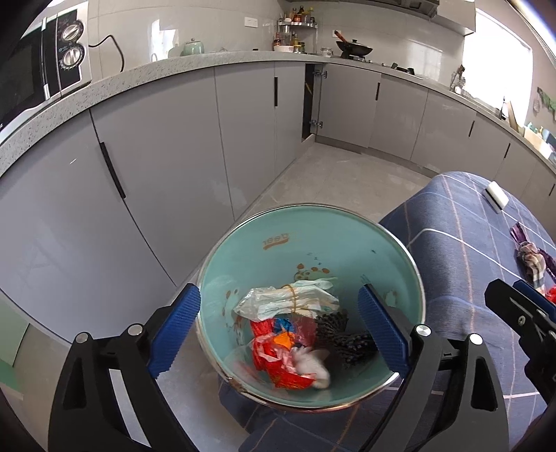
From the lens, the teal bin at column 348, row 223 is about 25.3 centimetres away.
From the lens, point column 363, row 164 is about 155.5 centimetres away.
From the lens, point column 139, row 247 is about 50.3 centimetres away.
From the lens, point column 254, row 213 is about 111.7 centimetres away.
